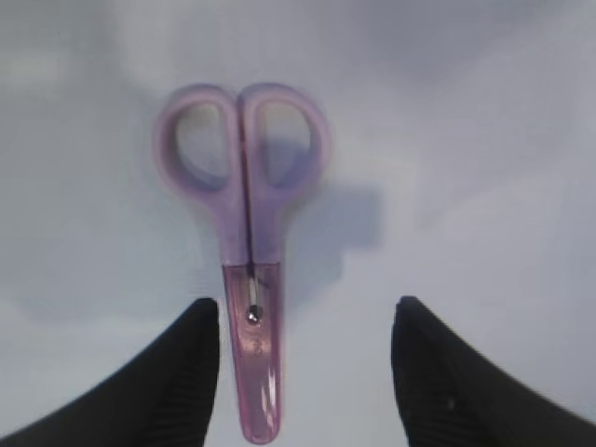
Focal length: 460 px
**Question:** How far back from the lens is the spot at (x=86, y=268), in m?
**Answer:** 0.147 m

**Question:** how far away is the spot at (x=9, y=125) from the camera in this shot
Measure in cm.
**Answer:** 13.4 cm

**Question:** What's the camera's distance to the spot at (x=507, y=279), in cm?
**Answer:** 16.0 cm

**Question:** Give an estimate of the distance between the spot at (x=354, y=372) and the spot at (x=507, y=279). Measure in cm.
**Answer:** 6.3 cm

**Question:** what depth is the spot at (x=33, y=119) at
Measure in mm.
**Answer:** 135 mm

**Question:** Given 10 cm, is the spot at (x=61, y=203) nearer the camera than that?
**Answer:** no

